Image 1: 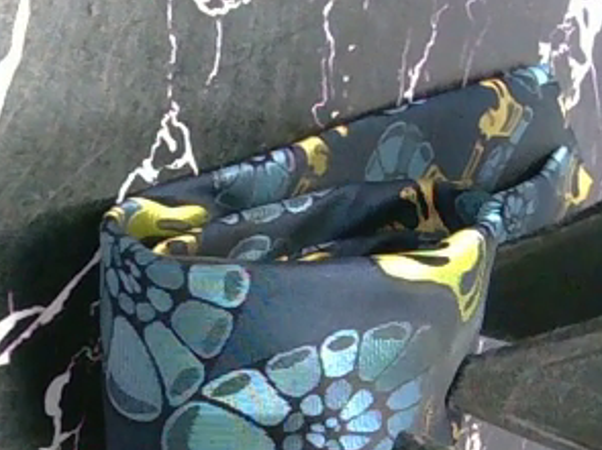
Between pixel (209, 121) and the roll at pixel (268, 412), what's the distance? Around 7.4cm
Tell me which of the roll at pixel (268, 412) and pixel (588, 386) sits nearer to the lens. The roll at pixel (268, 412)
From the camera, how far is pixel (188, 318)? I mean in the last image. Around 14.6cm
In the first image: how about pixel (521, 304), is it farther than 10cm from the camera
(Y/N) Y
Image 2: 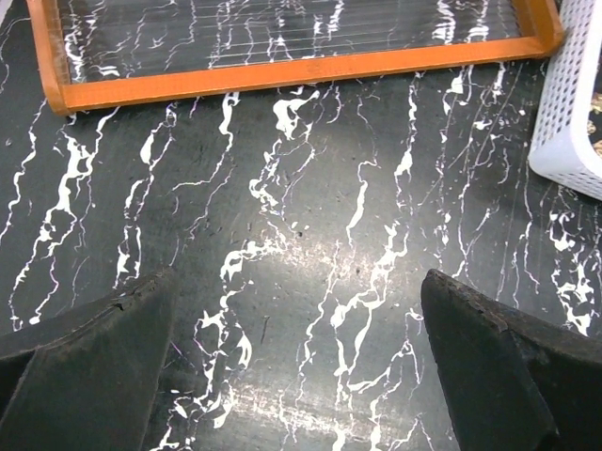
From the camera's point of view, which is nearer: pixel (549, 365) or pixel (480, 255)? Pixel (549, 365)
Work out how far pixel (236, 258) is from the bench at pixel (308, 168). Around 10.7cm
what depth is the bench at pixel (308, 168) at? Around 38.3cm
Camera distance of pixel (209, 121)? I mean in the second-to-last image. Around 19.9cm
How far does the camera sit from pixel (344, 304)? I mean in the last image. Around 37.1cm
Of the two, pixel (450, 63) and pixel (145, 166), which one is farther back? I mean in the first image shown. Pixel (450, 63)
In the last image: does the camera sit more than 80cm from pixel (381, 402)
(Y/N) N
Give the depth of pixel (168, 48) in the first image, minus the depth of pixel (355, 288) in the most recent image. -19.0cm
